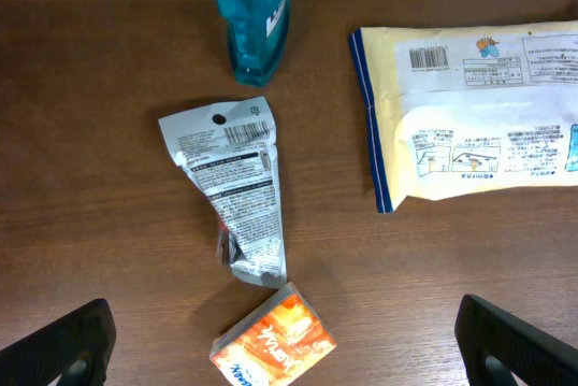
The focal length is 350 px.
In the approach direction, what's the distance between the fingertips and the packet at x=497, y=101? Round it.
7 inches
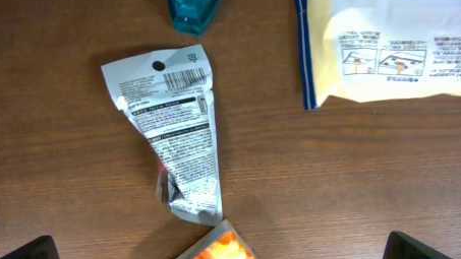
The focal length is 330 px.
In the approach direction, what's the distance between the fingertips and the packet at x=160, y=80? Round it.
6 inches
